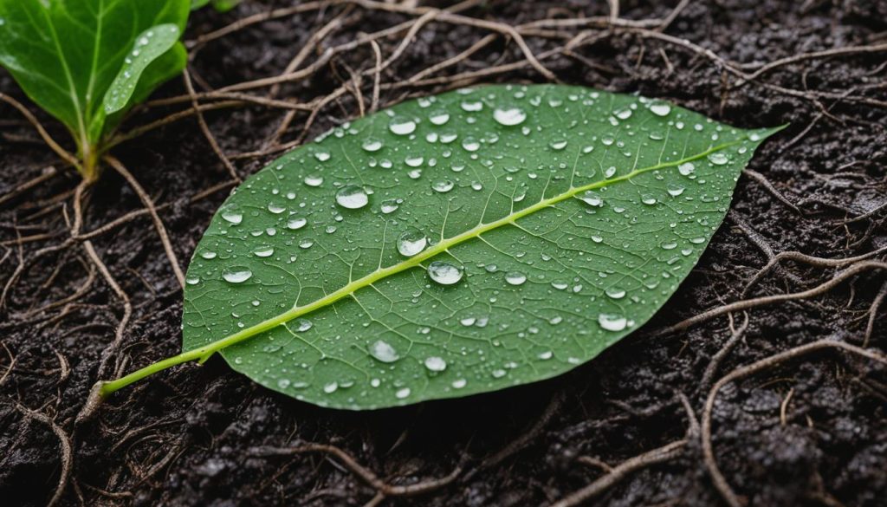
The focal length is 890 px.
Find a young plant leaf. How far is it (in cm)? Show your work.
Pixel: (460, 245)
Edges: (109, 389), (769, 133)
Apparent size = √((769 - 109)² + (389 - 133)²) = 708 px
True size ≈ 10.5 cm
Depth = focal length × true size / apparent size = 890 × 10.5 / 708 = 13.2 cm
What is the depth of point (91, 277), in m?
0.15
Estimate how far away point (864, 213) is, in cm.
13.4
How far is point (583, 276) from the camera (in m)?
0.13
